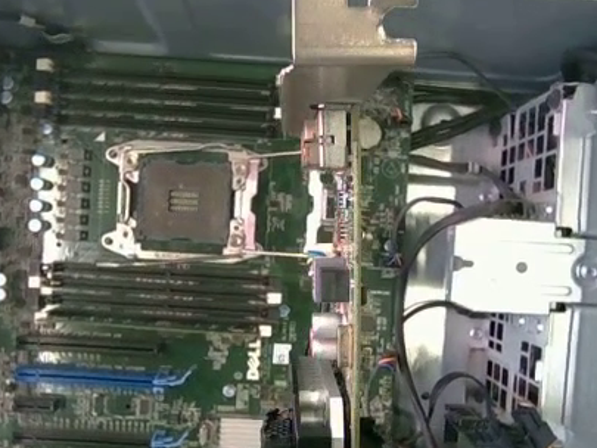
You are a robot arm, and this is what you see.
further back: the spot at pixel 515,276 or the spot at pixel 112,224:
the spot at pixel 112,224
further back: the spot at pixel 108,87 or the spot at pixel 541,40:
the spot at pixel 108,87
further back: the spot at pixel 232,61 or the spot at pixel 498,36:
the spot at pixel 232,61
